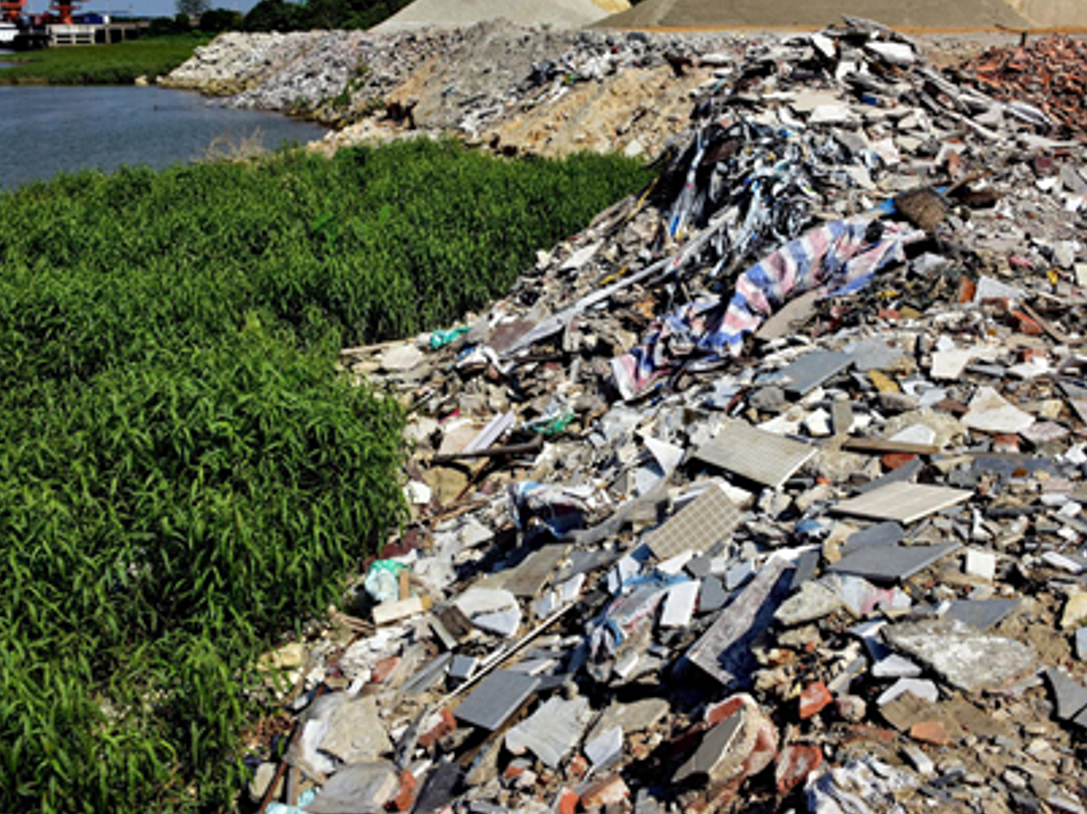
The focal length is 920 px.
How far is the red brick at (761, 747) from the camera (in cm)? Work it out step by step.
Edge pixels: (769, 718), (746, 777)
Physical size ≈ 19.7 cm
Size in the image = sqrt((769 - 746)^2 + (777 - 718)^2) = 63 px
Depth = focal length * physical size / size in the image = 920 * 19.7 / 63 = 287.7 cm
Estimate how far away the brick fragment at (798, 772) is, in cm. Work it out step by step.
Edge pixels: (775, 785), (822, 747)
Physical size ≈ 18.4 cm
Size in the image = sqrt((822 - 775)^2 + (785 - 747)^2) = 60 px
Depth = focal length * physical size / size in the image = 920 * 18.4 / 60 = 282.1 cm
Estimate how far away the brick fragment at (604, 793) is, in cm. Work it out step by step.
Edge pixels: (580, 799), (627, 786)
Physical size ≈ 16.3 cm
Size in the image = sqrt((627 - 580)^2 + (799 - 786)^2) = 49 px
Depth = focal length * physical size / size in the image = 920 * 16.3 / 49 = 306.0 cm
